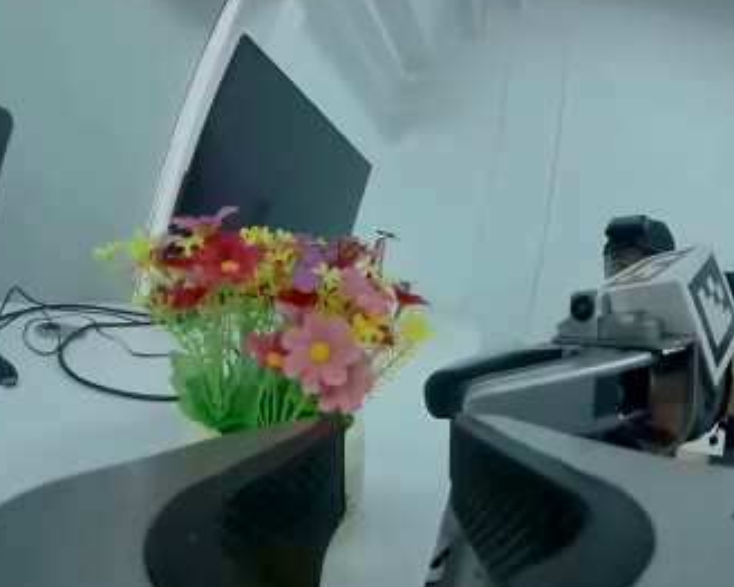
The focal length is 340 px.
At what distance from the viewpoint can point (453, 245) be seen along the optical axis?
146.3cm

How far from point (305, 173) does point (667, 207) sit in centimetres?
146.9

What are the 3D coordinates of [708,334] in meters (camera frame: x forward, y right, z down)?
(0.128, 0.178, 0.027)

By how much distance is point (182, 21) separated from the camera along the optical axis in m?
0.646

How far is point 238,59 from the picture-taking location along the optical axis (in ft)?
1.386

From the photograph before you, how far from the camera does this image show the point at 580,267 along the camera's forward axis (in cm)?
125.1

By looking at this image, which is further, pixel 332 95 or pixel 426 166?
pixel 426 166

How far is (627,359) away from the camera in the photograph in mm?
135

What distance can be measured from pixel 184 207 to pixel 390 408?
1.319 ft

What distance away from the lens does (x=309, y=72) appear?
3.121ft

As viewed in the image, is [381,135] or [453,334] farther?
[381,135]

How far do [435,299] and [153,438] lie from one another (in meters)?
1.337

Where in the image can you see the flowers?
[271,323]

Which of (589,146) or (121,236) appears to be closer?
(121,236)

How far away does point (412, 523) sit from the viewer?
220 mm

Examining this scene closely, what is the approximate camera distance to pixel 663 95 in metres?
1.052

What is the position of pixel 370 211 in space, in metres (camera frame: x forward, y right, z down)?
(1.615, 0.013, -0.399)

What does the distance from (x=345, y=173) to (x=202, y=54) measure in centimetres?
52.0
